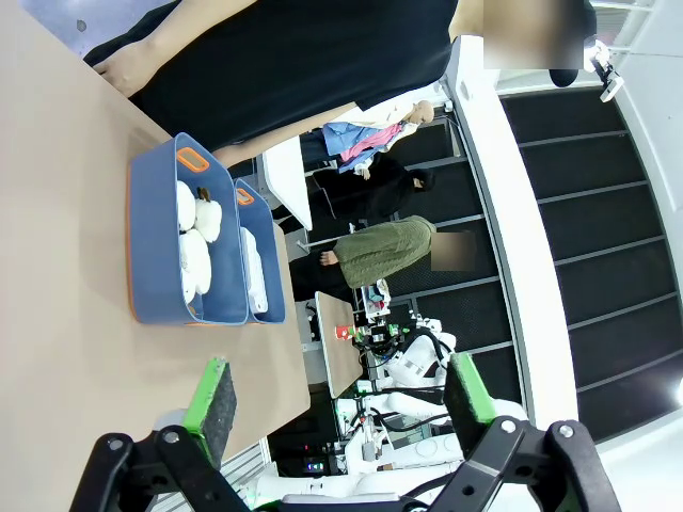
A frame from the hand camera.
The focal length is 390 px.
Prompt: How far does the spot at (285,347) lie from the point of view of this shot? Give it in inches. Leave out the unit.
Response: 41.1

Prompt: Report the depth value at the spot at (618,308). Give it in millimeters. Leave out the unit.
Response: 3472

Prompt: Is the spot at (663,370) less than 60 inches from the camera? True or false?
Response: false

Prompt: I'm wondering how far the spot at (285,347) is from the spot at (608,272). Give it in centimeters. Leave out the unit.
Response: 398.8

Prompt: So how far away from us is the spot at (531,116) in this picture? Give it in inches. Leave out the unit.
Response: 154.9

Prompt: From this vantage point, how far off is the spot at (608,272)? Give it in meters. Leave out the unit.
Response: 3.550

